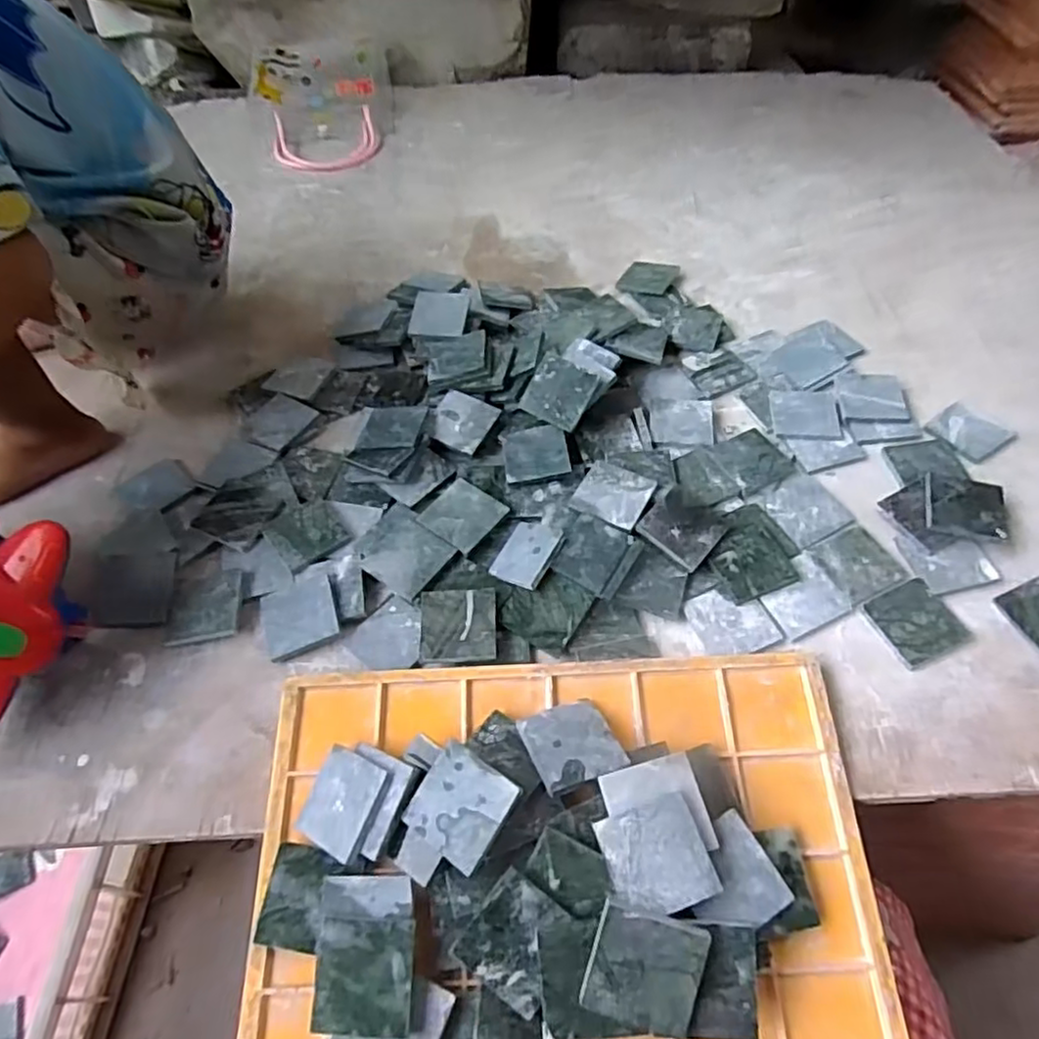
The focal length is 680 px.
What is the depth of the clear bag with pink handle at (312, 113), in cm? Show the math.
Edge pixels: (248, 96), (392, 96)
Physical size ≈ 17.8 cm
Size in the image = 392 - 248 = 144 px
Depth = focal length × physical size / size in the image = 680 × 17.8 / 144 = 84.1 cm
